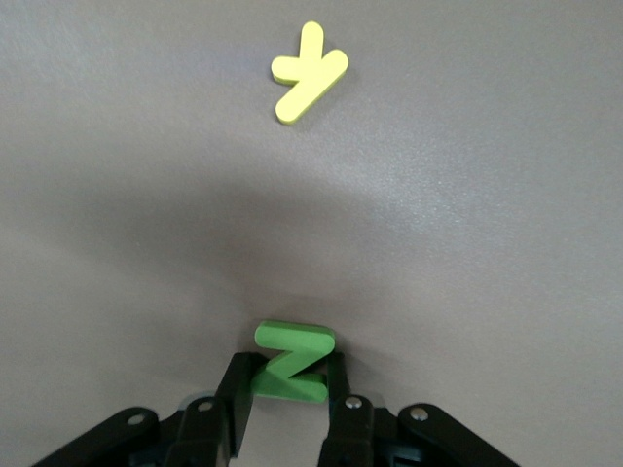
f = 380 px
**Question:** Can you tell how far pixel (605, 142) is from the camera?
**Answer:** 0.148 meters

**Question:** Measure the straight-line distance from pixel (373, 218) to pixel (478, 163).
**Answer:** 0.047 meters

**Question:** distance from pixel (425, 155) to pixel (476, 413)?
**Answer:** 0.111 meters

